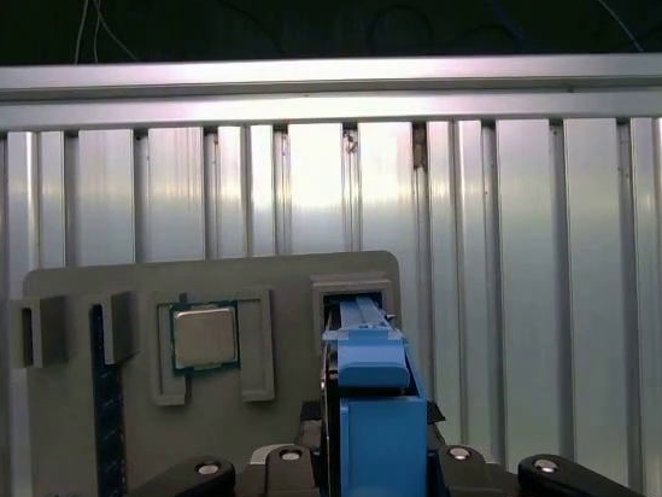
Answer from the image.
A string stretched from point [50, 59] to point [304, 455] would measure 129 cm.
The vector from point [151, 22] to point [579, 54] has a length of 109 cm.
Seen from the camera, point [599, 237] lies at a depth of 28 cm.
